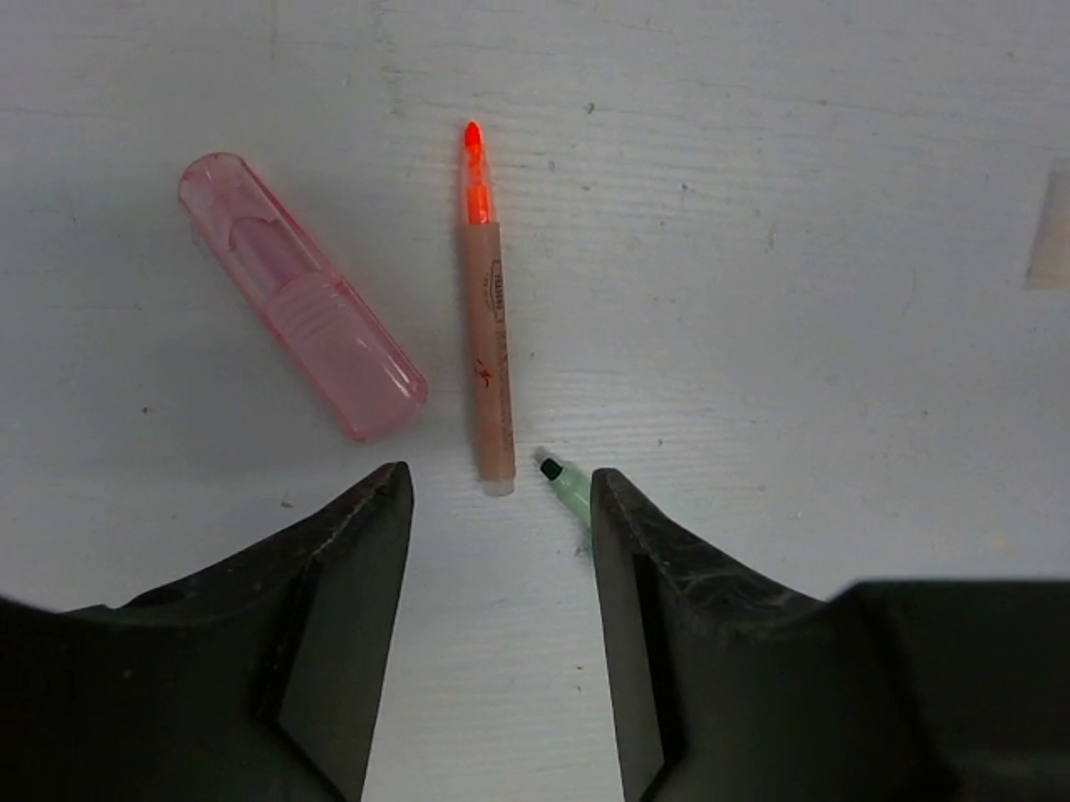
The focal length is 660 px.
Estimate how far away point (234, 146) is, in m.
0.170
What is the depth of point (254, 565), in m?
0.088
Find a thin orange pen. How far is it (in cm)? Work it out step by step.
Position in the image: (487, 343)
Endpoints: (469, 122), (500, 494)
Span in the image = √((500 - 469)² + (494 - 122)²) = 373 px
Physical span ≈ 10.9 cm
Depth = focal length × physical span / span in the image = 660 × 10.9 / 373 = 19.3 cm
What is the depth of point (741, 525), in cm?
23.0
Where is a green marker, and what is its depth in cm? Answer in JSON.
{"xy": [567, 485], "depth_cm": 20.6}
